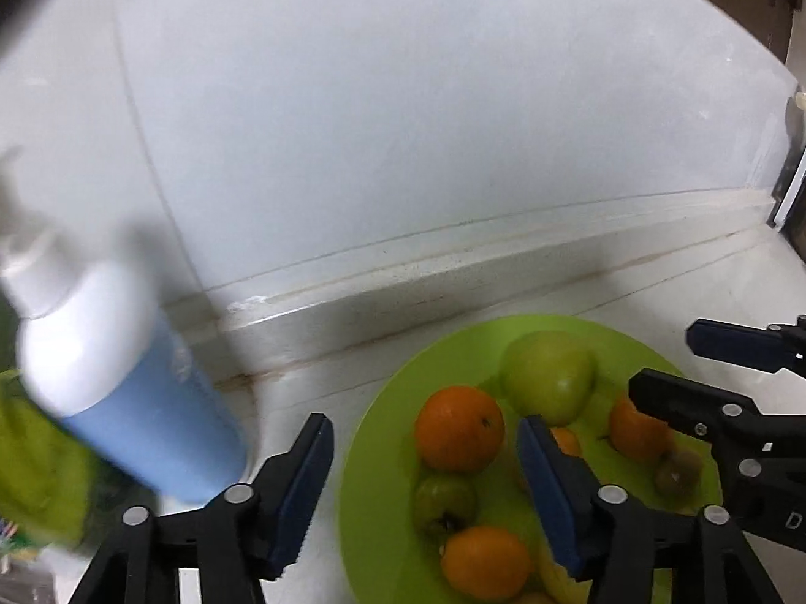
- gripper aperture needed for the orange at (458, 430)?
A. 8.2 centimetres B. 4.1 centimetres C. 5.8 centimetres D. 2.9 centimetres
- B
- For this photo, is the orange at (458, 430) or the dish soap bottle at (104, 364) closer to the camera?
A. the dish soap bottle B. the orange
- A
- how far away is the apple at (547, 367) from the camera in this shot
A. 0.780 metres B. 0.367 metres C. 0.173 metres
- C
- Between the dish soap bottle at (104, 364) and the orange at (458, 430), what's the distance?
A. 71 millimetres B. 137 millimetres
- B
